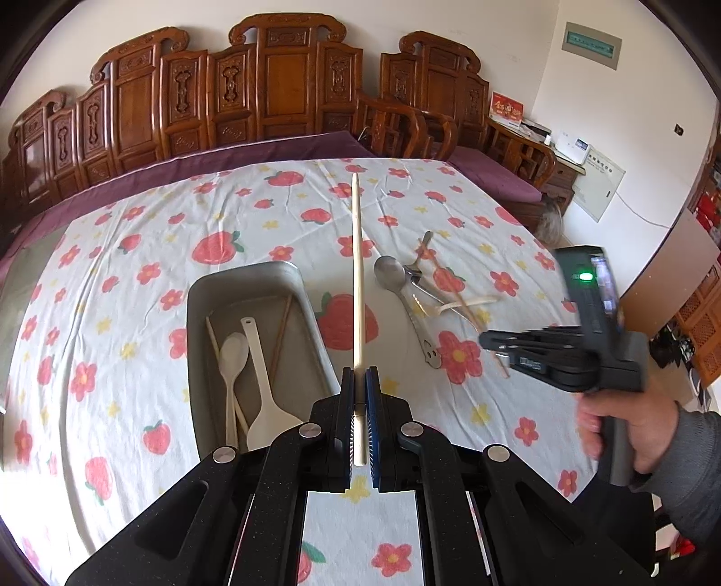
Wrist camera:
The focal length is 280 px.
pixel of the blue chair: not in frame
metal tray (x, y): (252, 279)
